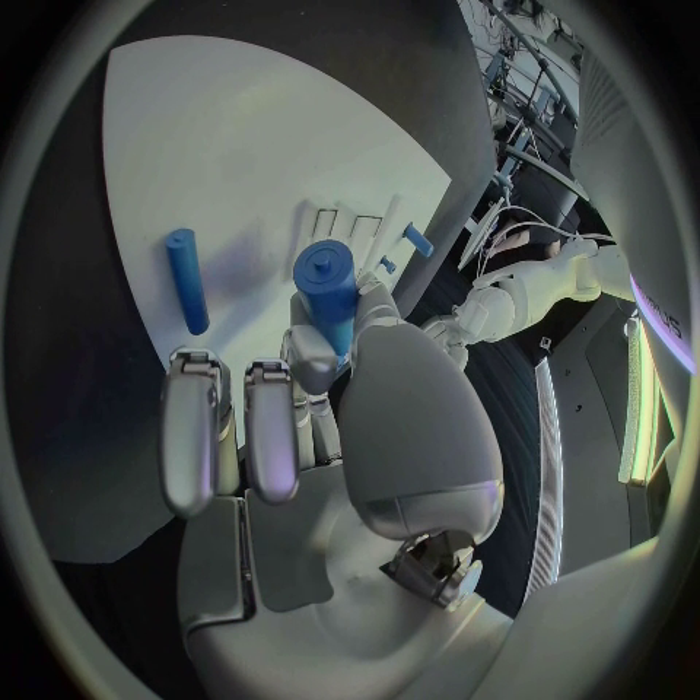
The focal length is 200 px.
Say the depth of the blue rod at column 185, row 279. (Unit: metres) Leave out the unit. Answer: 0.073
I'd like the distance from the camera to the spot at column 503, row 314. (Unit: metres) Leave out the unit. Answer: 0.300
How far from the blue rod at column 185, row 279 is the spot at column 250, row 309? (Unit: metres) Leave out the unit. Answer: 0.067
